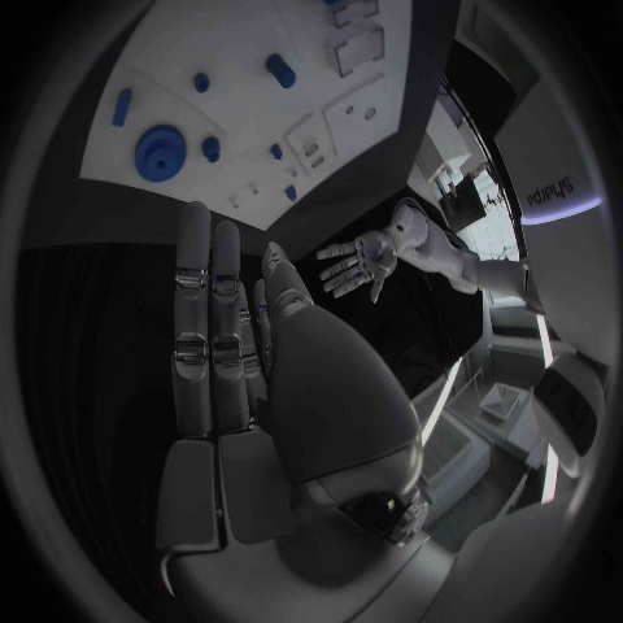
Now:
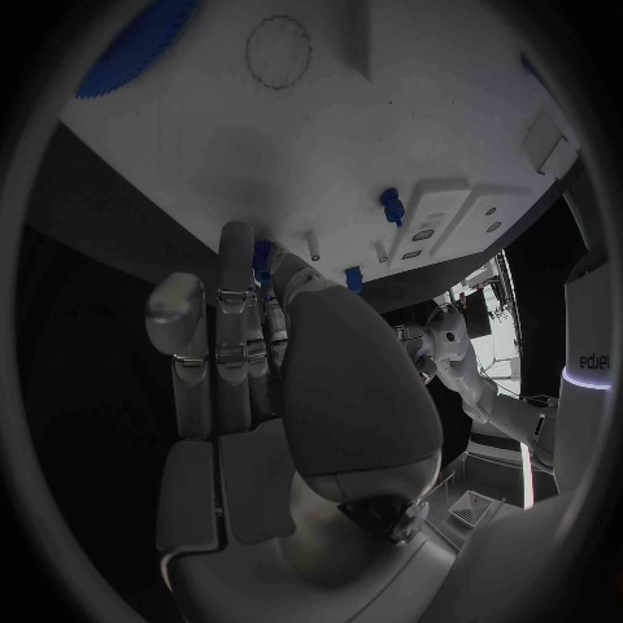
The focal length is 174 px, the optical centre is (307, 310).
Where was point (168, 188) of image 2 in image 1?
[189, 195]
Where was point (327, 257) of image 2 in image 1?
[267, 189]
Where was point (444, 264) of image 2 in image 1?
[368, 156]
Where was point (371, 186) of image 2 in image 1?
[263, 151]
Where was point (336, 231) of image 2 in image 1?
[262, 175]
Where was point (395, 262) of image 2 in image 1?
[311, 172]
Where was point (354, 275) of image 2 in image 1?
[289, 191]
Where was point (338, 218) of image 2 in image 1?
[258, 170]
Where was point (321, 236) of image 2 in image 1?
[256, 181]
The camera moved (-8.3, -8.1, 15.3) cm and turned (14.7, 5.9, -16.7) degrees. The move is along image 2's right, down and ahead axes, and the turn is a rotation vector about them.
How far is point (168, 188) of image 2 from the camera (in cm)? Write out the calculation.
Same point in image 1: (189, 195)
Lens distortion: too large to triangulate
Estimated depth ≈ 6.6 cm
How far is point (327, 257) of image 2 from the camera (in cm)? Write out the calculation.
Same point in image 1: (267, 189)
Lens distortion: too large to triangulate
Estimated depth ≈ 17.5 cm
